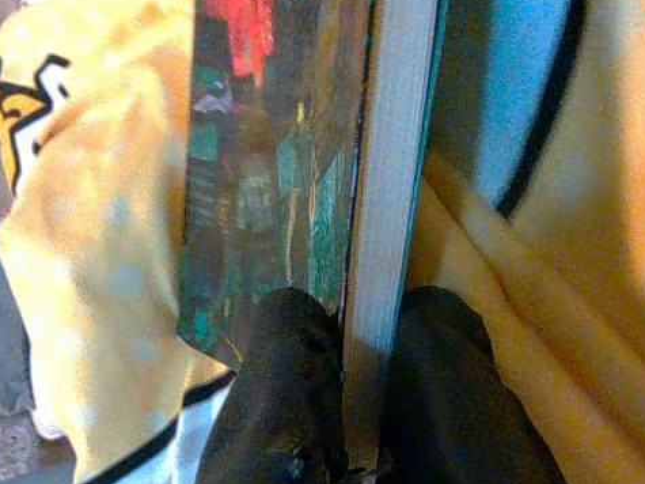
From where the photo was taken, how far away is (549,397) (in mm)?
83

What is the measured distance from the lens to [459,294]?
92 mm

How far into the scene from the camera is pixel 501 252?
0.100 metres

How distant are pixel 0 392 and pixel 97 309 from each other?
0.937 m

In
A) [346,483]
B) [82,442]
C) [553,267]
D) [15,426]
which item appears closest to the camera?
[346,483]

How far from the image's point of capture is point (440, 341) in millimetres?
73

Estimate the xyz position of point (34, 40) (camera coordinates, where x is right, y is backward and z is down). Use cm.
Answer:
(-16.6, -31.9, -11.6)

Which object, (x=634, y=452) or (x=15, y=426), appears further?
(x=15, y=426)

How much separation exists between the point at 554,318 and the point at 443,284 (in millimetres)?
20

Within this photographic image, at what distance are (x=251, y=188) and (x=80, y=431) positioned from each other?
10.9 cm

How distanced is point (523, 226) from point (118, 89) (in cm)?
18.8

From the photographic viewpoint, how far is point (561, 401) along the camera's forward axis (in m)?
0.082

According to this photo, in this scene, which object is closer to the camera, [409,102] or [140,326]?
[409,102]

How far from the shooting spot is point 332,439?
0.211 feet

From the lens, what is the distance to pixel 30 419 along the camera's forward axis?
3.354 ft

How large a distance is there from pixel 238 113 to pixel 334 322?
0.328 ft

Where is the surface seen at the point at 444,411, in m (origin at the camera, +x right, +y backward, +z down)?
(0.015, -0.066, 0.020)

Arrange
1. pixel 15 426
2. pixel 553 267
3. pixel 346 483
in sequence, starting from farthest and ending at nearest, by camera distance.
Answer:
pixel 15 426 > pixel 553 267 > pixel 346 483

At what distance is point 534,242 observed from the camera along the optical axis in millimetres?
104

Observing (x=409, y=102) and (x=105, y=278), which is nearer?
(x=409, y=102)

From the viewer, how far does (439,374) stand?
0.227ft

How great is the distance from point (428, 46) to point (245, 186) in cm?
9.7

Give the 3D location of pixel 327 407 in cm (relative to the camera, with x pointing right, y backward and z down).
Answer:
(0.1, -6.6, 2.0)
